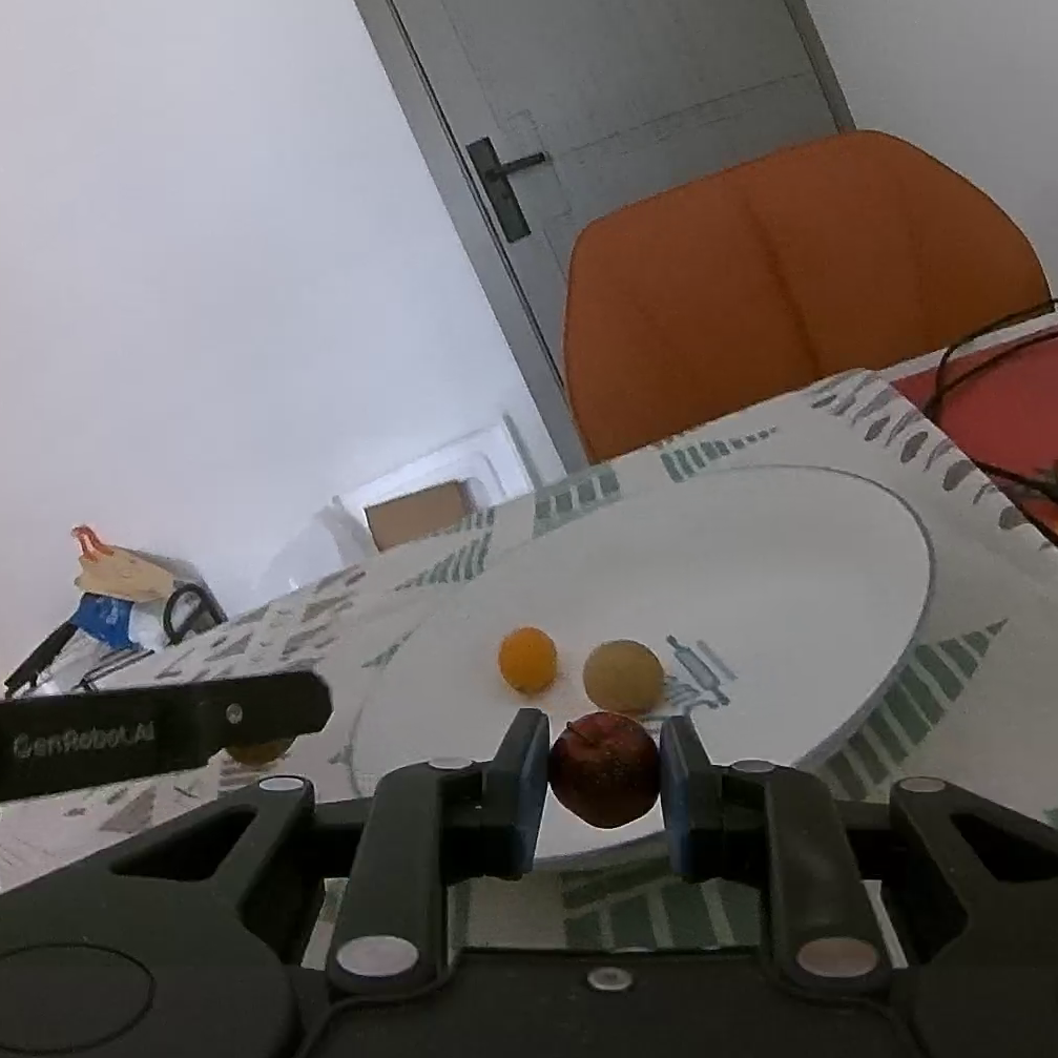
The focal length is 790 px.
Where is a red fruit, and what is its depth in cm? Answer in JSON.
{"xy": [601, 770], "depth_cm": 12.1}
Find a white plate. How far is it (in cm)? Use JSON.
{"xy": [776, 590], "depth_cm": 29.4}
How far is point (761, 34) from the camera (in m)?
1.427
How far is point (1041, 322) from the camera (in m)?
0.487
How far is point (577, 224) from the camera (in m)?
1.592
